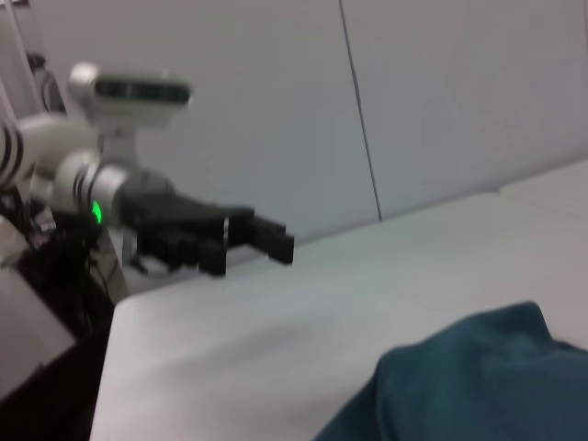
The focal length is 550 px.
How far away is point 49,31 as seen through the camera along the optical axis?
702mm

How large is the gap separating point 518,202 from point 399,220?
0.169 m

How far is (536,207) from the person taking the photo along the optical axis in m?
0.759

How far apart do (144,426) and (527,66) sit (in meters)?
0.764

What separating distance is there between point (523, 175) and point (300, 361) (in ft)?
1.889

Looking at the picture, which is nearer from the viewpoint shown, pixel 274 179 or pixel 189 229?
pixel 189 229

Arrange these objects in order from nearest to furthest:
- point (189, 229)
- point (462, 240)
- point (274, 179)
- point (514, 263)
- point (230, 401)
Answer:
1. point (189, 229)
2. point (230, 401)
3. point (514, 263)
4. point (462, 240)
5. point (274, 179)

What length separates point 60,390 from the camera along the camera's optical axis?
683mm

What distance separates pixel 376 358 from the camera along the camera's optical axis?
494 millimetres

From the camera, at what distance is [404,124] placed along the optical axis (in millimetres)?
851

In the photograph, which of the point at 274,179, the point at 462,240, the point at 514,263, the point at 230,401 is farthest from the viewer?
the point at 274,179

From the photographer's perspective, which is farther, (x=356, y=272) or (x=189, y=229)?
(x=356, y=272)

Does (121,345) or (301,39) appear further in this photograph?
(301,39)

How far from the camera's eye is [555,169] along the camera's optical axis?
930mm

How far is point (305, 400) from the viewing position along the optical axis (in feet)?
1.504

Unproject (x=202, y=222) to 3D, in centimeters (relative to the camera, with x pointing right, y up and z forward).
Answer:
(-7.1, 0.0, 40.9)

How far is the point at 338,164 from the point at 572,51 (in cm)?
42.7

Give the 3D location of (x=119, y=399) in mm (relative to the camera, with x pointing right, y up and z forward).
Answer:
(-170, -168, 534)

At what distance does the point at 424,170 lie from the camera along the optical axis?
87.3cm

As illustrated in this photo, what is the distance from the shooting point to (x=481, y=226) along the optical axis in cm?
73.9

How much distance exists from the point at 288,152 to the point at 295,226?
11.2 cm

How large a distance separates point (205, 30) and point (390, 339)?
48.1 cm

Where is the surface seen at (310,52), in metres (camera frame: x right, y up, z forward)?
(0.016, 0.242, 0.795)
